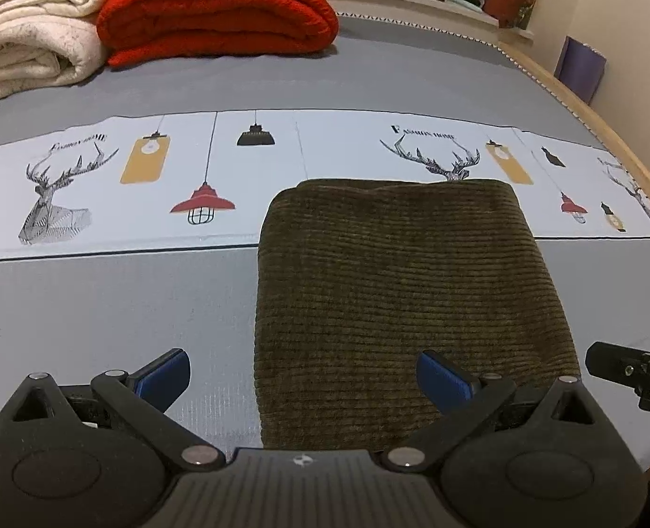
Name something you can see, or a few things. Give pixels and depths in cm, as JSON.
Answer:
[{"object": "folded red blanket", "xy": [217, 10], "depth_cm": 59.3}, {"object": "olive-green corduroy pants", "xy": [404, 293], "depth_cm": 28.7}, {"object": "grey bed sheet", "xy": [103, 311], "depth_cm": 29.7}]

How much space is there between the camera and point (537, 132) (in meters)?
0.676

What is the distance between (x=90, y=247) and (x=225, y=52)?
1.996 ft

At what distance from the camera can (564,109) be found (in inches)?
33.86

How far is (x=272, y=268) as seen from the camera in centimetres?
27.4

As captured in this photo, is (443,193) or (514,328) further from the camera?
(443,193)

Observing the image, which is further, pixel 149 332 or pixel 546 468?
pixel 149 332

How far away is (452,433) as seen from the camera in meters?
0.067

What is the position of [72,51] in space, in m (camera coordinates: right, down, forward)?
(-0.566, -0.493, 0.535)

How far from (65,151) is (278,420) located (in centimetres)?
54.4

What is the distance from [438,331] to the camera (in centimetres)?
27.3

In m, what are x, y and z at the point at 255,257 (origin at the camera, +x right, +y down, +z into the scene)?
(-0.072, -0.007, 0.361)

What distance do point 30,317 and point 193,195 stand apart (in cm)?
24.7

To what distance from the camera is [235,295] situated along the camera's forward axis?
1.084 ft

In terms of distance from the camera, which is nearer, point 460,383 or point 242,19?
point 460,383

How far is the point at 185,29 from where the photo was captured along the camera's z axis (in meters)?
0.637

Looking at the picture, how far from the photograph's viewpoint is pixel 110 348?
27.6cm

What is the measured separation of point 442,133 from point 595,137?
64.9cm
